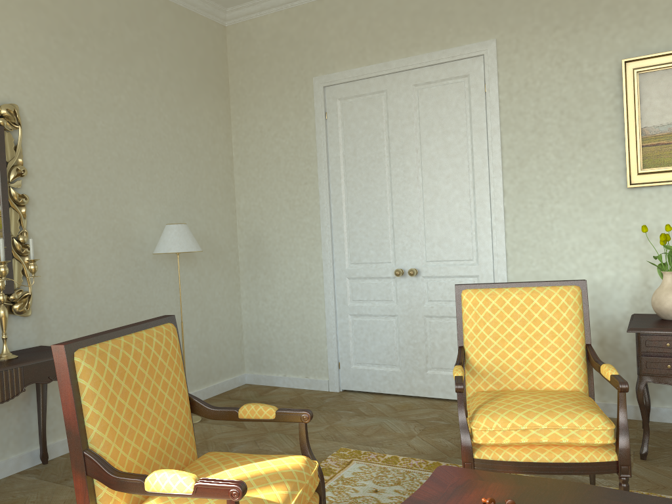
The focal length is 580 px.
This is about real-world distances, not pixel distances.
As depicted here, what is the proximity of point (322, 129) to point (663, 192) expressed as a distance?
2.73 m

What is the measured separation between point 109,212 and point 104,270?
1.45 ft

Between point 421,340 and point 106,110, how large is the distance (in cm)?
306

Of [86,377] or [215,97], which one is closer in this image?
[86,377]

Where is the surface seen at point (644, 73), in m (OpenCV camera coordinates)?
(2.08, -1.21, 3.93)

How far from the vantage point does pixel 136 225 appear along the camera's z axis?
460 cm

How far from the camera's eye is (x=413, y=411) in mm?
4510

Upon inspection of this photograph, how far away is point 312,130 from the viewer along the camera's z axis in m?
5.24

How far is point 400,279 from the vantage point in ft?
16.1

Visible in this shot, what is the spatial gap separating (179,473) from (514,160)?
3.53 metres

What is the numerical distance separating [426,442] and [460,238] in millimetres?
1633

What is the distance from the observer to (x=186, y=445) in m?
2.23

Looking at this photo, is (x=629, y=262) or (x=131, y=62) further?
(x=131, y=62)

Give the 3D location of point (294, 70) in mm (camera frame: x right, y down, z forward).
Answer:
(-380, -1654, 5305)

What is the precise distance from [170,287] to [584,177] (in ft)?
11.0

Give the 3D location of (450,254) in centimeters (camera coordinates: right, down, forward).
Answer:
(92, 2, 468)

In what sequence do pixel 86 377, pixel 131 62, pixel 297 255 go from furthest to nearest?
pixel 297 255
pixel 131 62
pixel 86 377

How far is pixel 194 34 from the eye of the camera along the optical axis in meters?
5.27

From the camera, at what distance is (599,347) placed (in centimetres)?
416

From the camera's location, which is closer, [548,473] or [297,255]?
[548,473]

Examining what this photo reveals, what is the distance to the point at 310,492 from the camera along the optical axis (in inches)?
81.1

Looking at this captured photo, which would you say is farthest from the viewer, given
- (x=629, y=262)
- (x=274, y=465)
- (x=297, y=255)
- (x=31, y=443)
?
(x=297, y=255)

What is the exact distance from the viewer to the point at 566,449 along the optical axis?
2.47m
